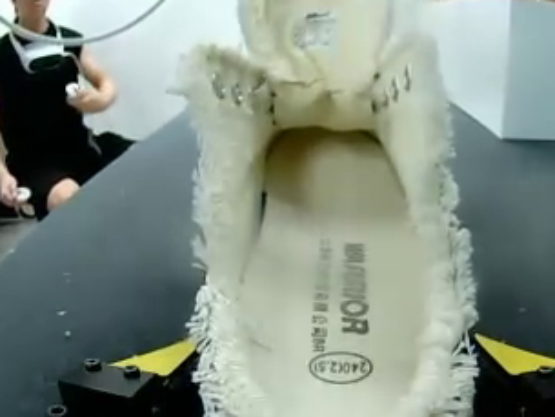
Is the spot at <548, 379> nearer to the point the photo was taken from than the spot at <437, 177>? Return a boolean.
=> True
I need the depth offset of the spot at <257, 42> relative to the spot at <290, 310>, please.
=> ~1.9 in
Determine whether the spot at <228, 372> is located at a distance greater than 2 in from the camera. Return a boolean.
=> True
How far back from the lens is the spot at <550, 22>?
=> ~10.2 in
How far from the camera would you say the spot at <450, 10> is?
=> ~16.7 in
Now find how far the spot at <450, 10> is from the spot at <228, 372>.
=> ~20.2 in
